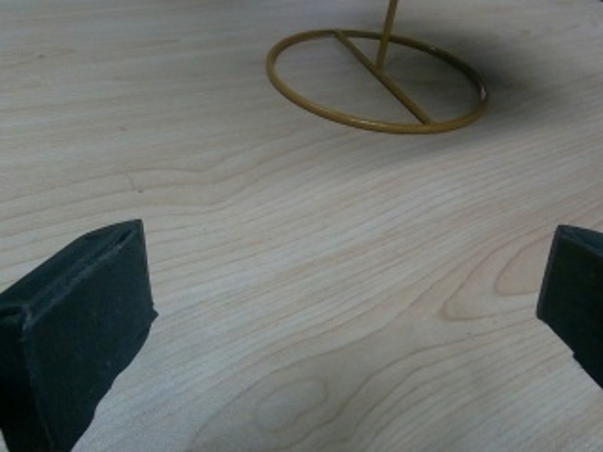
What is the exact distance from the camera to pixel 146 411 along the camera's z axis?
12.2cm

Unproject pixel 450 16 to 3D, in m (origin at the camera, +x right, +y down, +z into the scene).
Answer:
(0.159, -0.223, 0.431)

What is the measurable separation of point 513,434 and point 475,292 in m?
0.056

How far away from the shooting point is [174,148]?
0.220m

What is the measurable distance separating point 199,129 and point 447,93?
18.2 centimetres

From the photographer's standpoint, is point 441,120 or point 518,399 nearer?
point 518,399

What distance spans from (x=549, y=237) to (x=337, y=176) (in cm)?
10.7

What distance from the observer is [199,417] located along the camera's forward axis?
12.2 centimetres

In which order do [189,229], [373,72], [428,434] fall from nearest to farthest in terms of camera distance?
1. [428,434]
2. [189,229]
3. [373,72]

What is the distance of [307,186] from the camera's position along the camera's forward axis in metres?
0.207

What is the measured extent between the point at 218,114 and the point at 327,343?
0.535 feet

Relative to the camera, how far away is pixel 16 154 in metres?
0.204

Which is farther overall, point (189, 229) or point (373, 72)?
point (373, 72)

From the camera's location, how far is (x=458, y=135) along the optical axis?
0.257m

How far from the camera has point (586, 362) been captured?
0.079 m

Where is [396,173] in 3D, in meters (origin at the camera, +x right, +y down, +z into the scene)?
(0.051, -0.029, 0.222)

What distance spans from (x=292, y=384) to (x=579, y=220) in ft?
0.563

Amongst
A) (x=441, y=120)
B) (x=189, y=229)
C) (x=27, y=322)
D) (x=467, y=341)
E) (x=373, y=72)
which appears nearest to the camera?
(x=27, y=322)

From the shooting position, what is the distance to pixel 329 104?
10.56 inches

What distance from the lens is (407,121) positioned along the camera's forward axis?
0.861ft

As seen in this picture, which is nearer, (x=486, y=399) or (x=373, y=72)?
(x=486, y=399)

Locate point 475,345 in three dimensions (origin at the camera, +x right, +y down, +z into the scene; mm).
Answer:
(63, 43, 148)

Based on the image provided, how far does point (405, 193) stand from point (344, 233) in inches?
1.84
